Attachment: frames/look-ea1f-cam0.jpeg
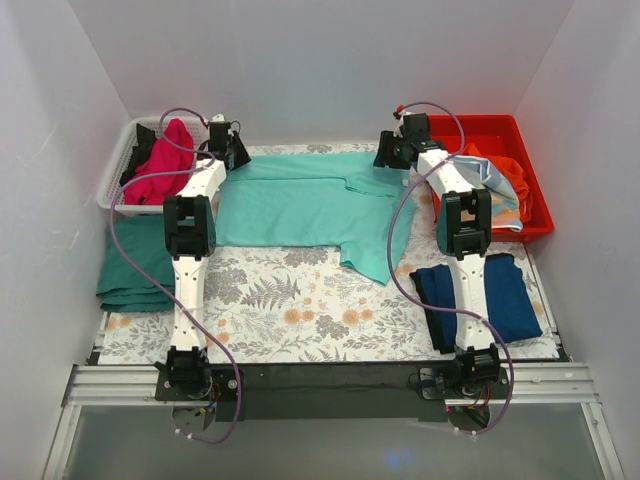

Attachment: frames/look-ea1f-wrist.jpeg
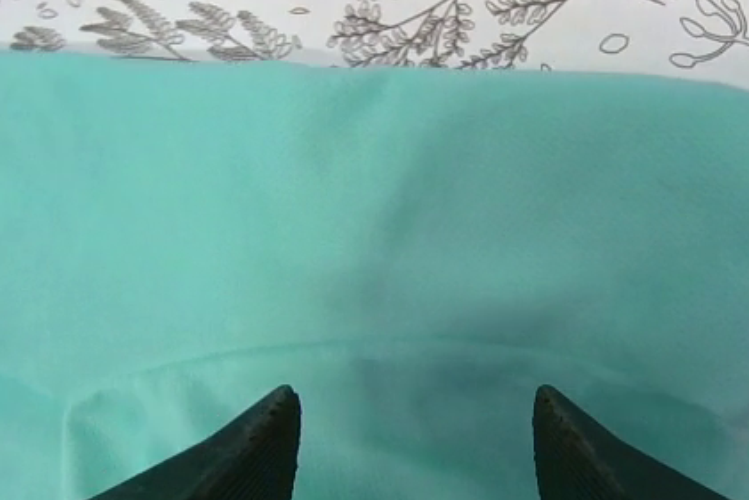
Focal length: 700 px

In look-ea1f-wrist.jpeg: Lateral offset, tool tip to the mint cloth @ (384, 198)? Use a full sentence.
The left/right displacement of the mint cloth @ (384, 198) relative to the tool tip is 0.008 m to the left.
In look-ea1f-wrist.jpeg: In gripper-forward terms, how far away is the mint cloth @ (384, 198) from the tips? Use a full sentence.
For the fingertips to be even with the mint cloth @ (384, 198), the arm must advance 0.052 m.
